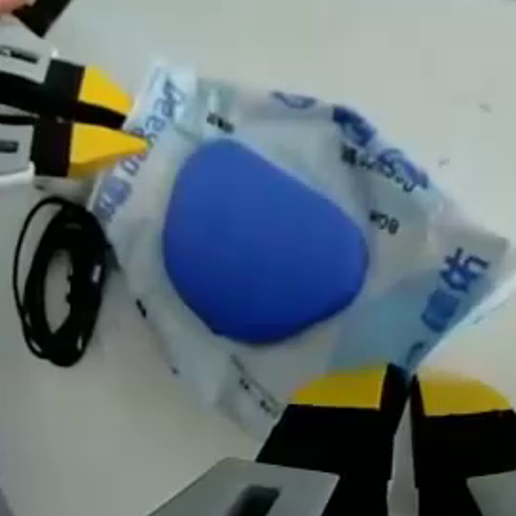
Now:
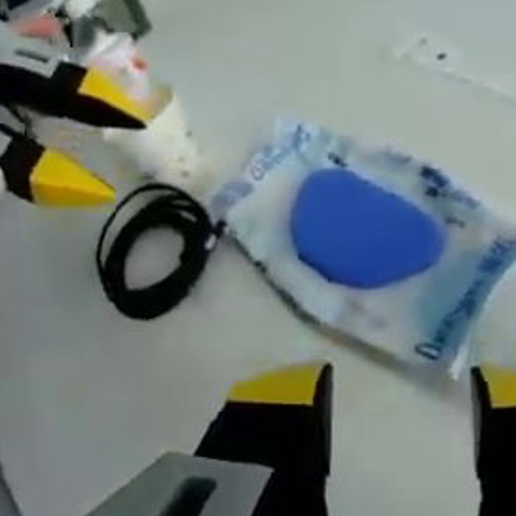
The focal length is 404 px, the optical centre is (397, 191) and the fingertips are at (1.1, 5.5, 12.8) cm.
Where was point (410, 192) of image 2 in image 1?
[318, 162]
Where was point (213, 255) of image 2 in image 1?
[104, 289]
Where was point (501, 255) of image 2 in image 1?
[461, 288]
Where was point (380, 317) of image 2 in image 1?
[272, 396]
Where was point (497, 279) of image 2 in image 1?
[455, 340]
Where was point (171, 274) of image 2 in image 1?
[67, 317]
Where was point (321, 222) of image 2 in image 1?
[199, 235]
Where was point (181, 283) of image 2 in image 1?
[81, 328]
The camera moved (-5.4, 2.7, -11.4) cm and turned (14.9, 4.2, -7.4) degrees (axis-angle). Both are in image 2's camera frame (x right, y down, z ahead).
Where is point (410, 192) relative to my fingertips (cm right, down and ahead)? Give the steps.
In image 1: (318, 162)
Lens distortion: small
Corrected for the turn = (318, 162) rotated by (-14.9, -4.2, 7.4) degrees = (283, 256)
Shift in x = 283 - 410 = -127 px
Pixels from centre = 283 - 397 = -114 px
Depth = (focal length * move right - pixels from centre * move ahead) / shift = (404 * (-5.4) - (-114) * (-11.4)) / (-127) = (-2181.6 - 1299.6) / (-127) = -3481.2 / (-127) = 27.4 cm
Right of the camera = (x - centre x) * depth / focal length = (410 - 397) * 27.4 / 404 = 0.9 cm
Down from the camera = (y - centre y) * depth / focal length = (192 - 191) * 27.4 / 404 = 0.1 cm
Offset = (right, down, depth) - fingertips = (0.9, 0.1, 27.4) - (1.1, 5.5, 12.8) = (-0.2, -5.4, 14.6) cm
Between the fingers? no
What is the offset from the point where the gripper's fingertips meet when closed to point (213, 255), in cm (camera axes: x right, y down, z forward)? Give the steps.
In image 1: (104, 289)
Lens distortion: too large to triangulate
Estimated depth ~ 26.8 cm
Right of the camera ~ -13.3 cm
Down from the camera ~ 4.6 cm
Offset = (right, down, depth) - fingertips = (-13.3, 4.6, 26.8) - (1.1, 5.5, 12.8) = (-14.4, -0.9, 14.0) cm
Between the fingers? no
